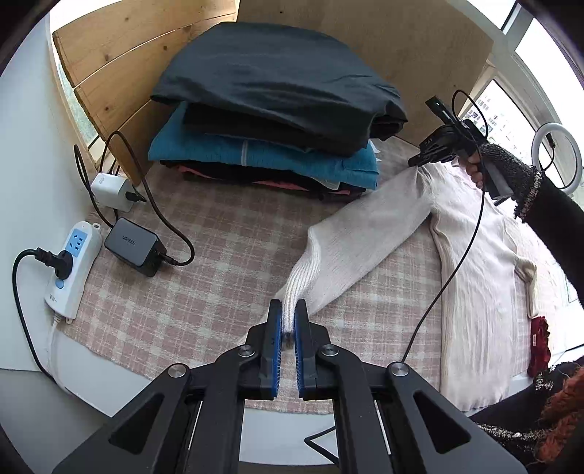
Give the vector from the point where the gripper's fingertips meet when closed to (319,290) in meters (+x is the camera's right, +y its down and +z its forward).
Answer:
(0.036, 0.015, 0.117)

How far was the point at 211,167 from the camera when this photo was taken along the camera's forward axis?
0.253 metres

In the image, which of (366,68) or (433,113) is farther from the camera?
(433,113)

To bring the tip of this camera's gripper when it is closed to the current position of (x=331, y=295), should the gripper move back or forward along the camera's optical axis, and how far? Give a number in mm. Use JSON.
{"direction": "forward", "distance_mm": 120}

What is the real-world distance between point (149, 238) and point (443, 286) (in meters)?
0.421

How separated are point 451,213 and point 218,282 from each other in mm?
465

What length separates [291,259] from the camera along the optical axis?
0.268 m

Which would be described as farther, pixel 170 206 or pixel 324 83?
pixel 170 206

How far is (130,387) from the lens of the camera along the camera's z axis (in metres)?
0.163

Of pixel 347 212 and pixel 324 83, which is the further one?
pixel 347 212

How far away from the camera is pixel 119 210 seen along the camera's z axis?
0.244 metres

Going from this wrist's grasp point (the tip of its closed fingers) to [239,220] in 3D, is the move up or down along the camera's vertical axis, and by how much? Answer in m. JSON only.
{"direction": "up", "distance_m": 0.067}

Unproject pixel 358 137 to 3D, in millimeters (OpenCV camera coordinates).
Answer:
(66, -103, 187)

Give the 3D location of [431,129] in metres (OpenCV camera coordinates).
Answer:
(0.361, -0.294, 0.422)

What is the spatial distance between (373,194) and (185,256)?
28.5 cm

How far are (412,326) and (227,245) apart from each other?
0.269m

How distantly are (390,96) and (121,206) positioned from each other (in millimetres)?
347

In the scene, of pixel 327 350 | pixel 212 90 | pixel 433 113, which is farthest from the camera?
pixel 433 113

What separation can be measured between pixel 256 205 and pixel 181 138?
0.131 metres

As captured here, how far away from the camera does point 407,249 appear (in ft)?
1.030

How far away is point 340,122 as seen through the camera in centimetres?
17.8

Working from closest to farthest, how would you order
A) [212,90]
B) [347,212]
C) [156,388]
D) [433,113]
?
[156,388]
[212,90]
[347,212]
[433,113]

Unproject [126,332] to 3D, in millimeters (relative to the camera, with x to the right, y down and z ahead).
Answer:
(-180, 96, 189)

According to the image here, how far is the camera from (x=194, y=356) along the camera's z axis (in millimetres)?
199

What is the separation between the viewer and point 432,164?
1.467 ft

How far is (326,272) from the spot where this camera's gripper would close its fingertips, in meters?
0.135

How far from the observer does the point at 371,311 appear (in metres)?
0.260
